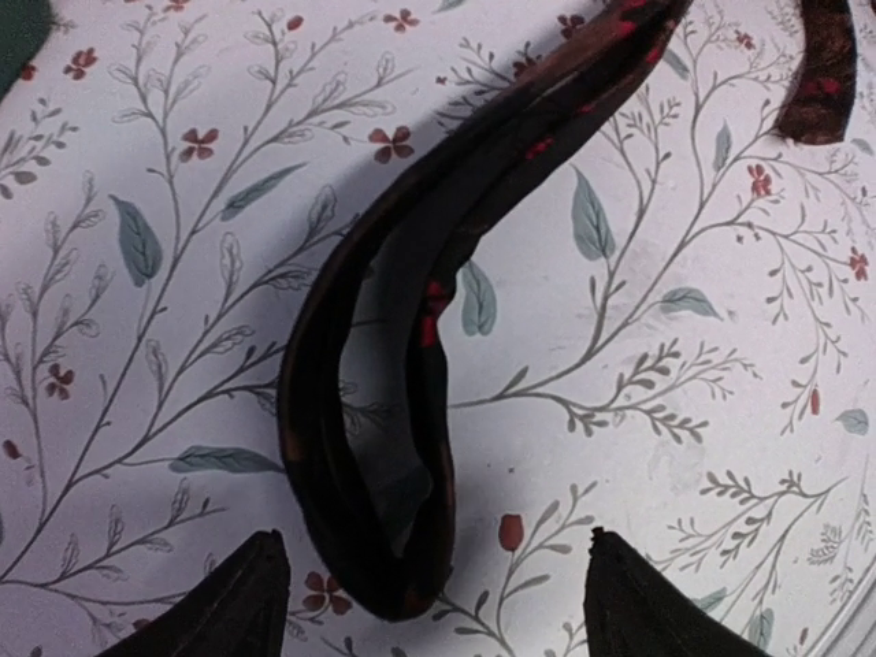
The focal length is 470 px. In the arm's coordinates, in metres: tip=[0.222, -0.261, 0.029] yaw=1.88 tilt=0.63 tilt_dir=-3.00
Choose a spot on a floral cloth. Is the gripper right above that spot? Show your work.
Floral cloth: at (667, 390)
Where the gripper would land: (425, 531)
Gap right in the picture ≈ 0.077 m
Gap up in the picture ≈ 0.036 m
Picture right, in the arm's axes = (cos(yaw), sin(yaw)) = (cos(1.88), sin(1.88)) = (-0.304, 0.953)
Picture up, in the arm's axes = (-sin(yaw), cos(yaw)) = (-0.953, -0.304)
Move = gap right × picture right + gap up × picture up = 0.077 × (-0.304, 0.953) + 0.036 × (-0.953, -0.304) = (-0.058, 0.062) m
New position = tip + move = (0.222, -0.261) + (-0.058, 0.062) = (0.164, -0.199) m
Distance to move = √((-0.058)² + 0.062²) = 0.085 m
Lined up (within 0.02 m)? 0.085 ≥ 0.02, so no
